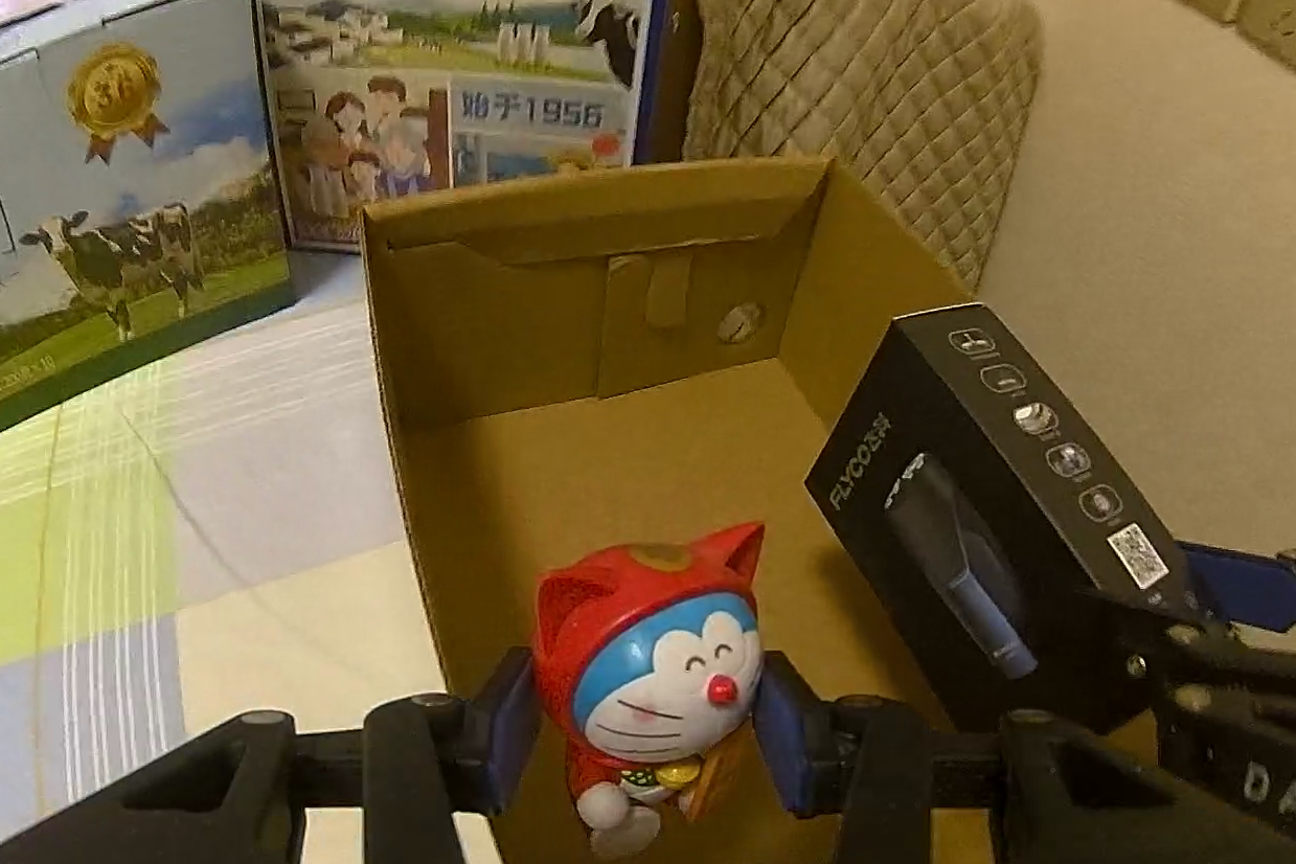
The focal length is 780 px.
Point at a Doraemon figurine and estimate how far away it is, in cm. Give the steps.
Pixel: (645, 650)
Opposite edges: (547, 713), (758, 677)
Size in pixels = sqrt((758 - 547)^2 + (713 - 677)^2) = 214 px
True size ≈ 3.8 cm
Depth = focal length * true size / size in pixels = 780 * 3.8 / 214 = 13.9 cm
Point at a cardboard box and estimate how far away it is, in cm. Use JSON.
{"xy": [58, 210], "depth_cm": 28.2}
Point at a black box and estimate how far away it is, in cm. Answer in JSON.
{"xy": [987, 517], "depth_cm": 19.4}
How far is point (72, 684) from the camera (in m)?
0.262
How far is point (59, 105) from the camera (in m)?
0.247
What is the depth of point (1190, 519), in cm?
63.4
